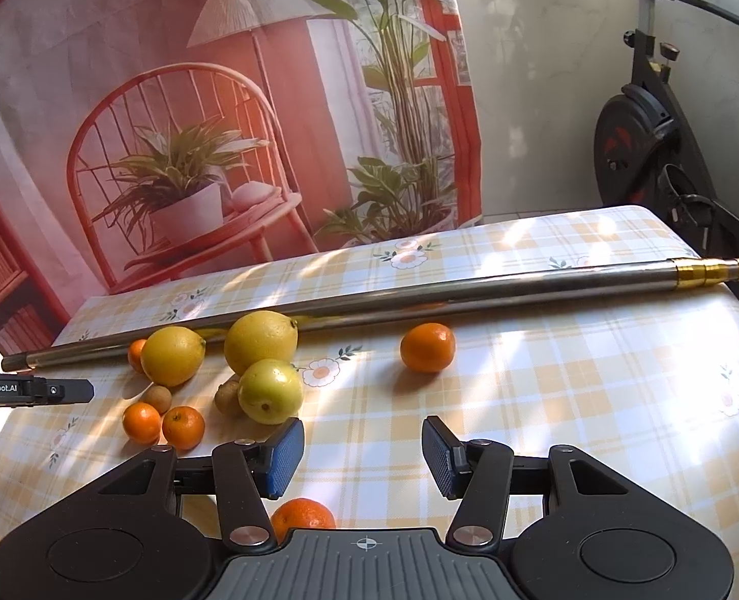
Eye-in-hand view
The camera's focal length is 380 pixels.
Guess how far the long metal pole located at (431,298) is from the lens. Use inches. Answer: Roughly 12.0 in.
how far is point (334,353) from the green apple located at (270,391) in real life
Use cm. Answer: Roughly 7.9 cm.
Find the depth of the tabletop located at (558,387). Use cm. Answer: Roughly 23.5 cm.
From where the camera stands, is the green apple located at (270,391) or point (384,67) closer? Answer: The green apple located at (270,391).
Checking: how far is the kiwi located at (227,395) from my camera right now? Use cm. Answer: Roughly 27.0 cm.
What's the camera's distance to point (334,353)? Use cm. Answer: Roughly 31.2 cm.
